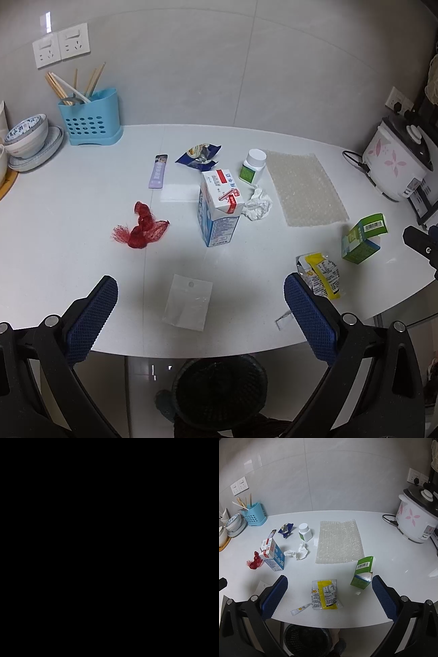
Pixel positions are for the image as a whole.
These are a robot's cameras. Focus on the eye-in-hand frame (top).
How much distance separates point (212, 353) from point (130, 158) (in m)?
0.426

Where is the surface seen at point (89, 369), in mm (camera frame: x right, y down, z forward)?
(-393, 478, 425)

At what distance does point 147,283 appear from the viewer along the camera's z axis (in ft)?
0.946

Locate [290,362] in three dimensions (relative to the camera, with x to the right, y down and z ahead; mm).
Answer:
(428, 807, 918)

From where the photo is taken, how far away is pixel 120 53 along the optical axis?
33.0 centimetres

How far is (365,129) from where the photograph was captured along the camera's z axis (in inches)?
22.16

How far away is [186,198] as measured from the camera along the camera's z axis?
0.392 m

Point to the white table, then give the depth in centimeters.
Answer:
(33, 235), 28.5 centimeters

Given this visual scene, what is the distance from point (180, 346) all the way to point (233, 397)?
22.90 inches

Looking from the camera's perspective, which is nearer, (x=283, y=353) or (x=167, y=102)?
(x=167, y=102)

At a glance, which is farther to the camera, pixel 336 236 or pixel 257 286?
pixel 336 236

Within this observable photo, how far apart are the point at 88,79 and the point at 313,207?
63.7 cm

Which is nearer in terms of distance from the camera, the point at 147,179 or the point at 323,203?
the point at 147,179

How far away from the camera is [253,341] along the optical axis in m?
0.263

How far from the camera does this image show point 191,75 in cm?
41.8

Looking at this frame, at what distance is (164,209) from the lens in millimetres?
369

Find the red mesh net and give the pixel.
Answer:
(141, 229)

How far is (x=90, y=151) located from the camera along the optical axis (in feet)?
1.426

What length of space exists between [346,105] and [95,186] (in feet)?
2.404

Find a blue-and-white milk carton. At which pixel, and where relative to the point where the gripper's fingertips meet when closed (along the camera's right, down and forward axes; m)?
(219,209), offset (0.012, -0.048, 0.129)
